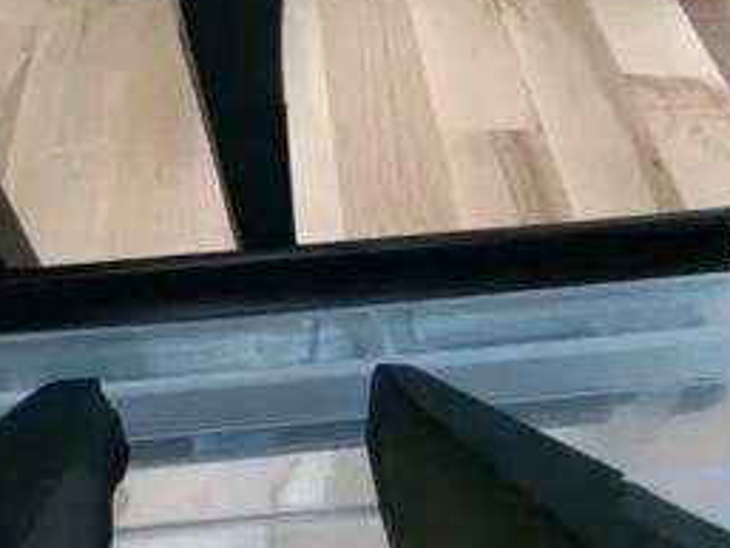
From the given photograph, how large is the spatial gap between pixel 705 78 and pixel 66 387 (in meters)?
0.29

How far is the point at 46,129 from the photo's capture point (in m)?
0.28

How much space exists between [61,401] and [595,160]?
246 mm

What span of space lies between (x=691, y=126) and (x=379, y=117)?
0.326 feet

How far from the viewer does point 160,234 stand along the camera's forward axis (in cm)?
26.4

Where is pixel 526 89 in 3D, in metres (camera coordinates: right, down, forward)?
(0.051, -0.061, 0.323)

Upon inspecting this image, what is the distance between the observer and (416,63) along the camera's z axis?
0.32 meters

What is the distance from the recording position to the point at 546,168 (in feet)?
0.99

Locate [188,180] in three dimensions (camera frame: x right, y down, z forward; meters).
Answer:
(-0.054, -0.029, 0.278)

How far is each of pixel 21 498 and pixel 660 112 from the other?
29.2cm

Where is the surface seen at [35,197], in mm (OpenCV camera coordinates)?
(-98, -23, 263)

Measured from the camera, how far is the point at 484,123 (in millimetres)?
311

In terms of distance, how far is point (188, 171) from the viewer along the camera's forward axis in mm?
280

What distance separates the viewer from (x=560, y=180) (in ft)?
0.99

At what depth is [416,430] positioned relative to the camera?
0.308 ft

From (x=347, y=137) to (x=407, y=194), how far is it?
0.092 feet

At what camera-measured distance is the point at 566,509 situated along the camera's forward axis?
7.5 centimetres

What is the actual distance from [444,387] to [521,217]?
0.19 m
